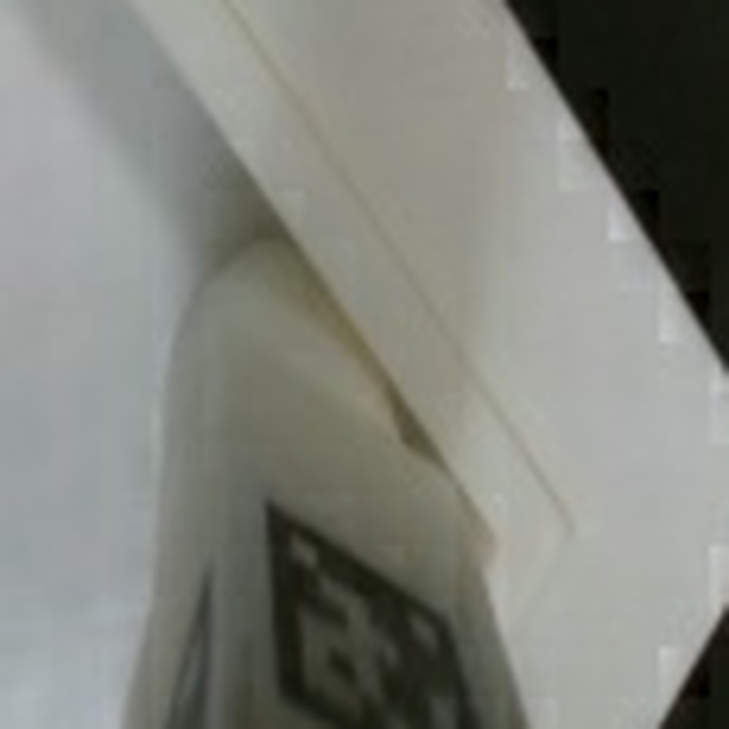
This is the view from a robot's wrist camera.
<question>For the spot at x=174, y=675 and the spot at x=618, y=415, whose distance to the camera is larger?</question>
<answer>The spot at x=618, y=415</answer>
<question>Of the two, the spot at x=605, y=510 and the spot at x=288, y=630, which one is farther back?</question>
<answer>The spot at x=605, y=510</answer>
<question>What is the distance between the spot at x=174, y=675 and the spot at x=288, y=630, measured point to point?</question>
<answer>17mm</answer>
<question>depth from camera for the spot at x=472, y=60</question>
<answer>113mm</answer>
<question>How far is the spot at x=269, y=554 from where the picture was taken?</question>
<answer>89mm</answer>
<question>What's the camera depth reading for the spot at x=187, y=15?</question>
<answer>108mm</answer>
